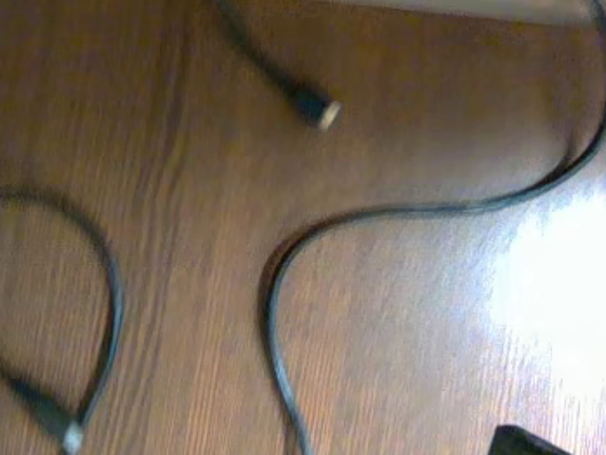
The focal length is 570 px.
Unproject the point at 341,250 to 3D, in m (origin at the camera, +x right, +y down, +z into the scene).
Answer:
(0.020, 0.013, 0.319)

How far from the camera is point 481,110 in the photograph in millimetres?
334

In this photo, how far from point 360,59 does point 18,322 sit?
244 millimetres

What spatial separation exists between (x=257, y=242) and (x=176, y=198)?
5.2 centimetres

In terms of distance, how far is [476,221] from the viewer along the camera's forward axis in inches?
12.90

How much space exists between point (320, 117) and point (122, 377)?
0.18 meters

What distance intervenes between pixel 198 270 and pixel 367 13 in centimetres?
17.4

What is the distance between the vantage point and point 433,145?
12.96 inches

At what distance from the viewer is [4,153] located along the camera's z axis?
30.6 centimetres

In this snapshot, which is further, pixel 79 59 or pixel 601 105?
pixel 601 105

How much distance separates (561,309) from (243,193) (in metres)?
0.18

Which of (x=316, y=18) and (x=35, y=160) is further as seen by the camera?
(x=316, y=18)

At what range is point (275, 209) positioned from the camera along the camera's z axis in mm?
317

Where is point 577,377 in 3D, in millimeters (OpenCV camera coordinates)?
(145, 81, 325)

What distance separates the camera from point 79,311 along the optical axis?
11.85 inches

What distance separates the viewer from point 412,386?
1.035ft

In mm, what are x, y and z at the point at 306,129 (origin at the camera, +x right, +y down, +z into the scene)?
(1, -55, 323)

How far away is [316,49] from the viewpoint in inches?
12.91

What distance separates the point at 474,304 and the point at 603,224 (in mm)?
82

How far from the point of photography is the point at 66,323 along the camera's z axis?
300 millimetres

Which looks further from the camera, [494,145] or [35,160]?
[494,145]
